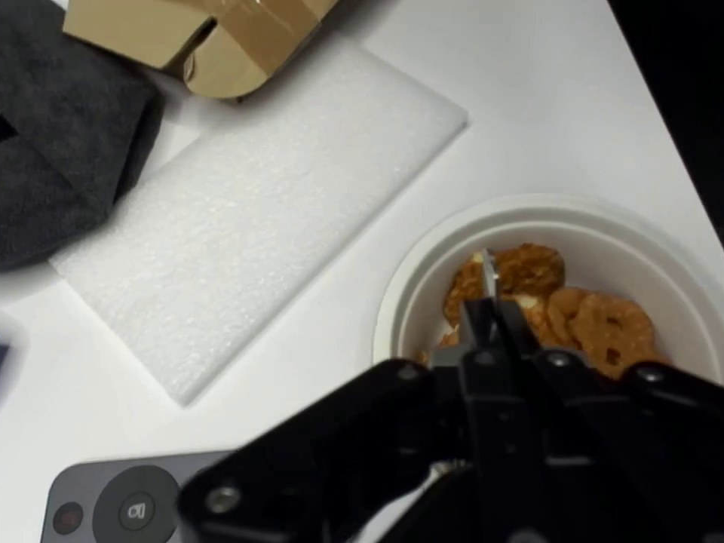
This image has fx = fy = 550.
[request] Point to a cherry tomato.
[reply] This photo doesn't show any cherry tomato.
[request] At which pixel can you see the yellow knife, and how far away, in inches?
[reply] I'd need a view that shows the yellow knife, and this one doesn't.
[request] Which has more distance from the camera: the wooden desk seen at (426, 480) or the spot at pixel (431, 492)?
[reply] I can't see the wooden desk here.
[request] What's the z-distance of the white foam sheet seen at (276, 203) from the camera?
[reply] ~12.6 in
